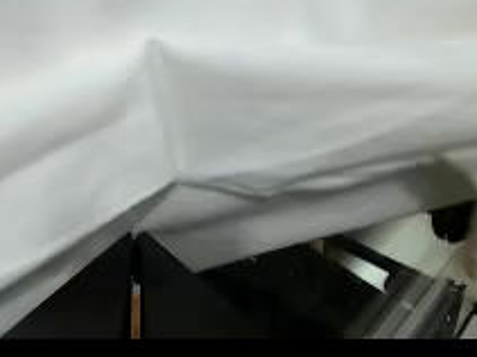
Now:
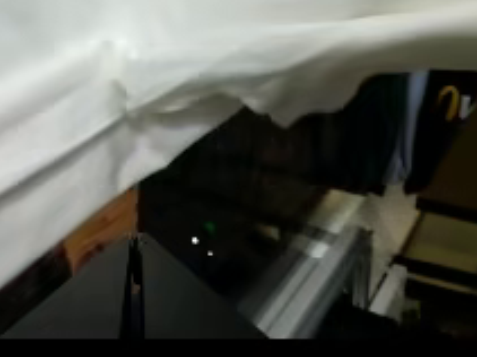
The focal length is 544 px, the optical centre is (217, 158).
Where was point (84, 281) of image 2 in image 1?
on the gripper
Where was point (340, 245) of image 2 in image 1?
[423, 307]
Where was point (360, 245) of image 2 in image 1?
[448, 304]
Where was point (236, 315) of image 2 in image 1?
on the gripper
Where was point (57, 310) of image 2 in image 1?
on the gripper
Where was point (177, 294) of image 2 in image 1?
on the gripper
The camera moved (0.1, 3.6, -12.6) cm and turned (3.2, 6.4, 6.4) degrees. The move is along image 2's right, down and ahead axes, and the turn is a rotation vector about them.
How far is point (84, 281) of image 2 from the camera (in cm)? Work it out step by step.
Match in image 1: it moves with the camera, so can't triangulate
Estimated depth ~ 12.3 cm
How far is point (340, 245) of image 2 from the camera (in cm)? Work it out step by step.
Match in image 1: (423, 307)
Lens distortion: small
Without the rotation = (423, 307) rotated by (-3.2, -6.4, -6.4) degrees = (375, 314)
Shift in y = 314 - 245 = 69 px
Pixels from centre = 314 - 158 = 156 px
Depth = (focal length * move down - pixels from centre * move ahead) / shift = (544 * 3.6 - 156 * (-12.6)) / 69 = (1958.4 - (-1965.6)) / 69 = 3924 / 69 = 56.9 cm
